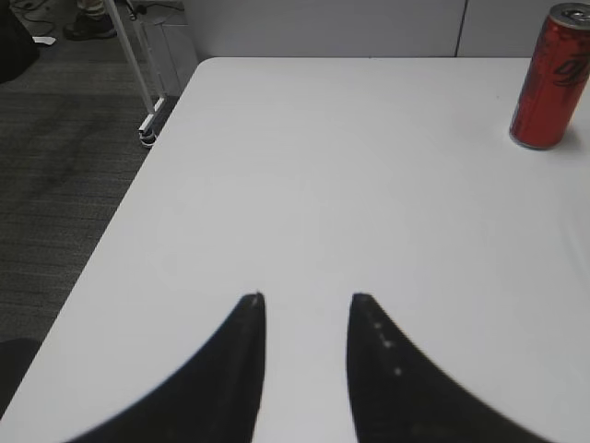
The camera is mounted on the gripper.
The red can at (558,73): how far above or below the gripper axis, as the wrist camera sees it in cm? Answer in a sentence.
In the eye-in-hand camera, the up/down gap between the gripper's aim and the red can at (558,73) is 4.0 centimetres up.

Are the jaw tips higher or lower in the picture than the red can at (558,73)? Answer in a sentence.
In the picture, the jaw tips appear lower than the red can at (558,73).

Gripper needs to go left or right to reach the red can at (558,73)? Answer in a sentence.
In the photo, the red can at (558,73) is found to the right of the gripper.

